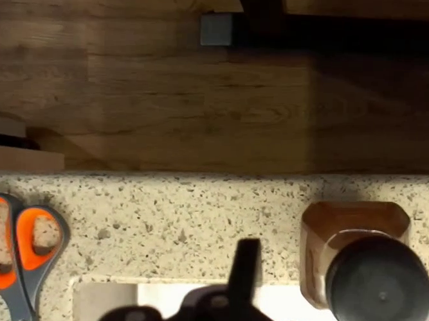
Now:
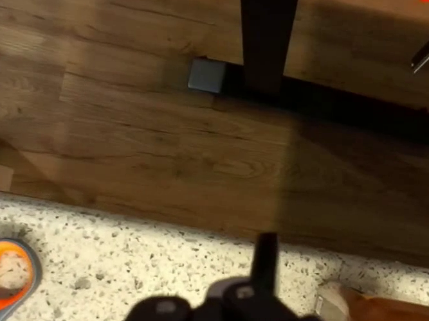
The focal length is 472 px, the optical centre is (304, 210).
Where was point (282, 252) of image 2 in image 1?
[267, 181]
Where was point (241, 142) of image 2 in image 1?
[262, 89]
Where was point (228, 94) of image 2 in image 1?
[240, 44]
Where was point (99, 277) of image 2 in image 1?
[116, 226]
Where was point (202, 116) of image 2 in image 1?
[220, 71]
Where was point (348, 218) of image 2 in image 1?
[379, 146]
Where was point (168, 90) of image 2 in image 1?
[184, 52]
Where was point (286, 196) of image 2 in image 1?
[314, 135]
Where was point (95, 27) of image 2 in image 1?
[105, 4]
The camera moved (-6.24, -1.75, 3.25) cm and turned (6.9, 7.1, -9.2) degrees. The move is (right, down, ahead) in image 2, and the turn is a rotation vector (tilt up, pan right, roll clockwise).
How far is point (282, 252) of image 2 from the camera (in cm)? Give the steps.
Match in image 1: (267, 181)
Lens distortion: small
With the camera's turn undone = (267, 181) rotated by (-6.9, -7.1, 9.2) degrees = (208, 227)
Shift in x = 208 - 282 = -74 px
Pixels from centre = 208 - 304 = -96 px
Depth = (focal length · move right - pixels from centre · move ahead) / shift = (472 · (-6.24) - (-96) · 3.25) / (-74) = (-2945.28 - (-312)) / (-74) = -2633.28 / (-74) = 35.6 cm
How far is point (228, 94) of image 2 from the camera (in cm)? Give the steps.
Match in image 1: (240, 44)
Lens distortion: small
With the camera's turn undone = (240, 44) rotated by (-6.9, -7.1, 9.2) degrees = (205, 90)
Shift in x = 205 - 228 = -23 px
Pixels from centre = 205 - 304 = -99 px
Depth = (focal length · move right - pixels from centre · move ahead) / shift = (472 · (-6.24) - (-99) · 3.25) / (-23) = (-2945.28 - (-321.75)) / (-23) = -2623.53 / (-23) = 114.1 cm
